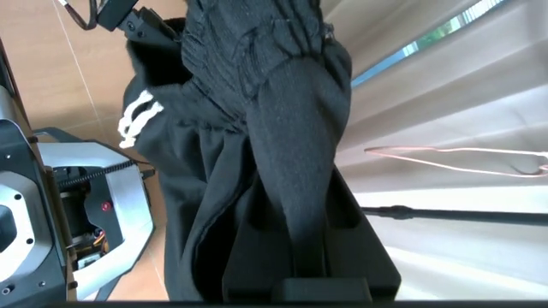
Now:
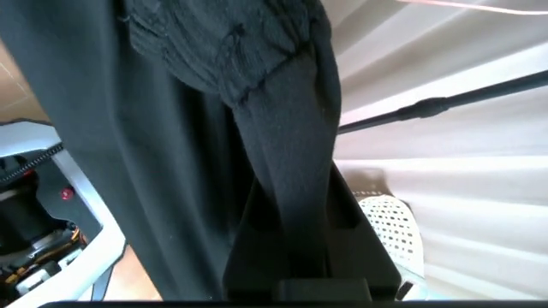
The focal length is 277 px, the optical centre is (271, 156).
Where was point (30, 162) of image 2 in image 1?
[88, 175]
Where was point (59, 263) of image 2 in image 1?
[79, 261]
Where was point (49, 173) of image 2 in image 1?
[99, 186]
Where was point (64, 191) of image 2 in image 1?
[105, 203]
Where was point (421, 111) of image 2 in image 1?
[394, 214]
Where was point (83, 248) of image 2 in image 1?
[102, 255]
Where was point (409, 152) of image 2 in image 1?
[394, 241]
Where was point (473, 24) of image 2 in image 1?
[449, 155]
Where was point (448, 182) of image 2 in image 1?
[423, 277]
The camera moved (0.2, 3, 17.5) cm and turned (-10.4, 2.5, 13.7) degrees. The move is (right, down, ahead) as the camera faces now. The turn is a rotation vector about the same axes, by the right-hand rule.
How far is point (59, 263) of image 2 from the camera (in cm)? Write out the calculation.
Same point in image 1: (79, 261)
Lens distortion: small
With the camera's turn undone = (79, 261) rotated by (10.4, -2.5, -13.7) degrees = (98, 251)
Parallax in x = 98 − 59 = 39 px
Pixels from centre = 98 − 271 = -173 px
Depth = (focal length × move right − pixels from centre × move ahead) ÷ parallax = (277 × 0.2 − (-173) × 17.5) ÷ 39 = (55.4 − (-3027.5)) ÷ 39 = 3082.9 ÷ 39 = 79.0 cm
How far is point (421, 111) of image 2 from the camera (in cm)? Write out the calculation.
Same point in image 1: (394, 214)
Lens distortion: small
With the camera's turn undone = (394, 214) rotated by (10.4, -2.5, -13.7) degrees = (383, 135)
Parallax in x = 383 − 421 = -38 px
Pixels from centre = 383 − 271 = 112 px
Depth = (focal length × move right − pixels from centre × move ahead) ÷ parallax = (277 × 0.2 − 112 × 17.5) ÷ (-38) = (55.4 − 1960) ÷ (-38) = -1904.6 ÷ (-38) = 50.1 cm
